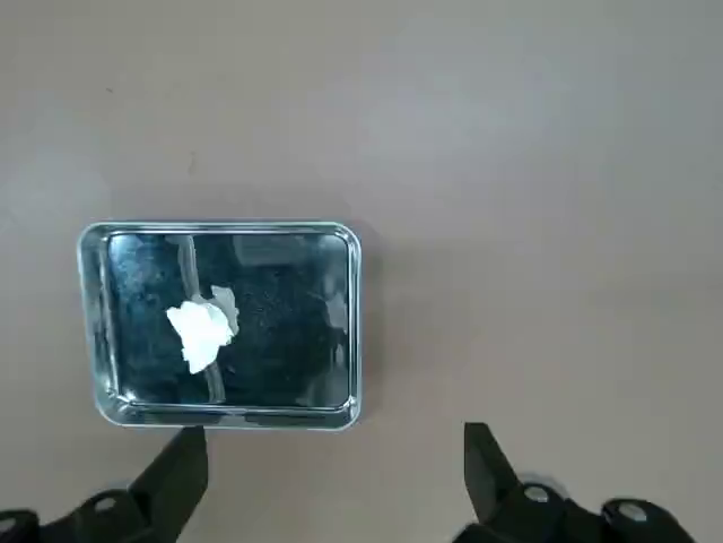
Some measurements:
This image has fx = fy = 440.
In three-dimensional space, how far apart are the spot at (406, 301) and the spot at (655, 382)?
0.257m.

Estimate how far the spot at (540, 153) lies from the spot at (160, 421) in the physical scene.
0.447m.

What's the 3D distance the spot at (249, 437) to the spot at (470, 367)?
0.237m.

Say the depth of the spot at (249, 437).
0.451m.

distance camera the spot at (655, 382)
0.422m.

